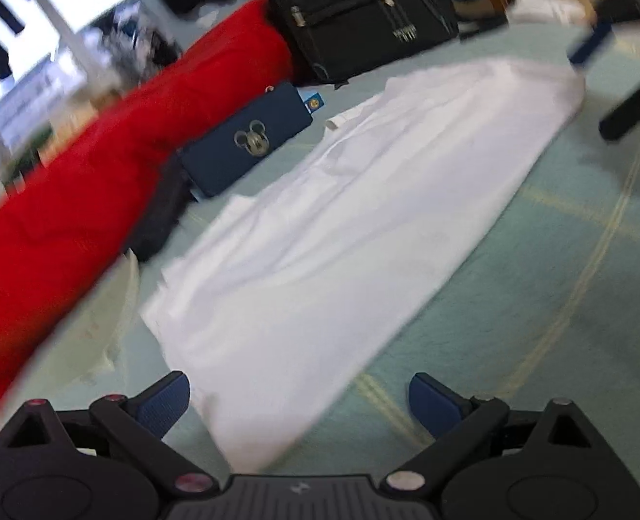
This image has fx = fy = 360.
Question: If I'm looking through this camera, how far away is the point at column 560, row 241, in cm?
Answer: Roughly 16 centimetres from the viewpoint.

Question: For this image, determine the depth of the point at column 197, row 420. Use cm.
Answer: The depth is 20 centimetres.

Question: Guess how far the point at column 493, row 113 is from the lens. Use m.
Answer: 0.28 metres or so.

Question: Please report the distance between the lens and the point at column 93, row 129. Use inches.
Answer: That's 24 inches.

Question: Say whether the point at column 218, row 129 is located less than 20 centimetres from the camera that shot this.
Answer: no

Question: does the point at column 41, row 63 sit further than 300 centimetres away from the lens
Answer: no

